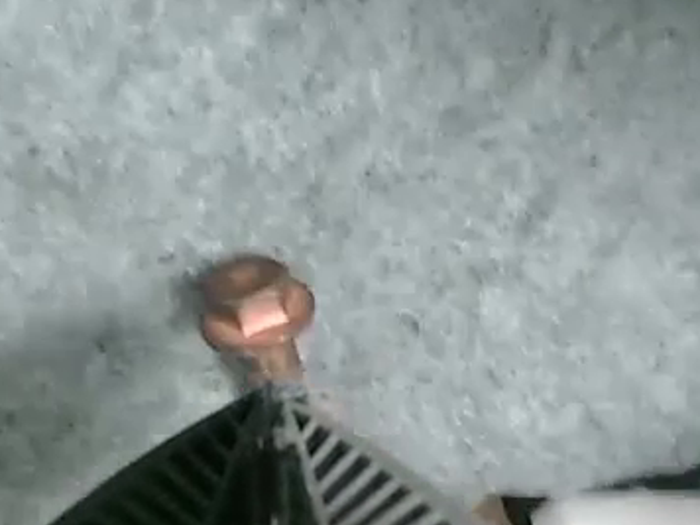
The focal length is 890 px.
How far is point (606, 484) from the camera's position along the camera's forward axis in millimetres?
185

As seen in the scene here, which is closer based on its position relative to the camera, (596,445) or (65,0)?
(65,0)

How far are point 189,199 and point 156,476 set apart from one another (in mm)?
59

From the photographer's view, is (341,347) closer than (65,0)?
No

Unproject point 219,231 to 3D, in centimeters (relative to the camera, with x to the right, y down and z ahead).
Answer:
(-2.3, -0.6, 15.7)

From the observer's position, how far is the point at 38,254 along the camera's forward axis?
0.520 feet

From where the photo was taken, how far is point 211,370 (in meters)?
0.170

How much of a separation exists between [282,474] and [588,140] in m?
0.077

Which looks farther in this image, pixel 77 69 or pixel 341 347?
pixel 341 347

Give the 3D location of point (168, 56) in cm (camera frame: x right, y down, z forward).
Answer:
(-3.0, -3.4, 14.4)

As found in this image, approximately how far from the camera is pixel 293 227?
158mm

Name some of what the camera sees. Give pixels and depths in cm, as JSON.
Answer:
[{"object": "bolt", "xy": [256, 309], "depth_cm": 15.5}]

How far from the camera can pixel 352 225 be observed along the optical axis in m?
0.158

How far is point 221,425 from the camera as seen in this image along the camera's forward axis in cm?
12.2

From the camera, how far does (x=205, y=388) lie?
172mm

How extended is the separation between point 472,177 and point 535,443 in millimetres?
58

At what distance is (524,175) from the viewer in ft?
0.508

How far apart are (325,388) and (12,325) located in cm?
6.1
